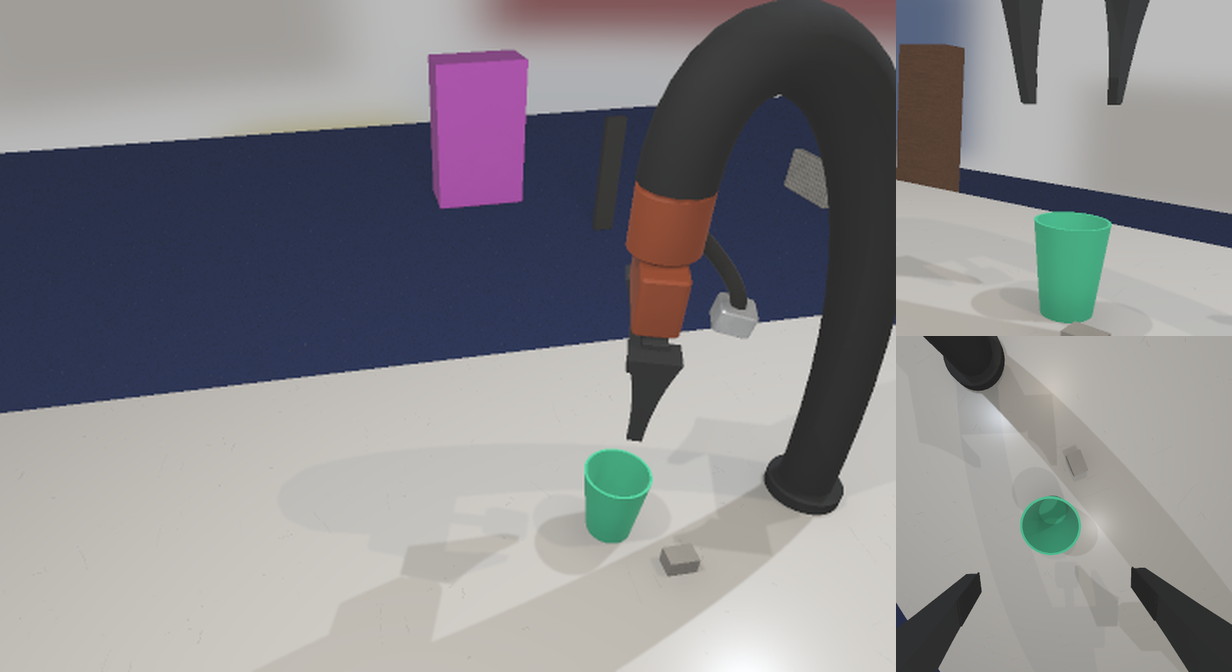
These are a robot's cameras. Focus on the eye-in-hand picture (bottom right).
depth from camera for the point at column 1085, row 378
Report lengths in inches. Somewhere near 11.4 inches.
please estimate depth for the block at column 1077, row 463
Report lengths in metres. The depth is 0.289 metres.
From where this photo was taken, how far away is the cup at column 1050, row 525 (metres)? 0.319 metres, roughly.
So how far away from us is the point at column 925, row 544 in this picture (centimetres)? About 32.8 centimetres.
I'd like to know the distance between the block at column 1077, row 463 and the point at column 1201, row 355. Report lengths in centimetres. I'd say 24.1 centimetres.
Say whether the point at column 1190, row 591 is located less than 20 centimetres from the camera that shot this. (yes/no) No.
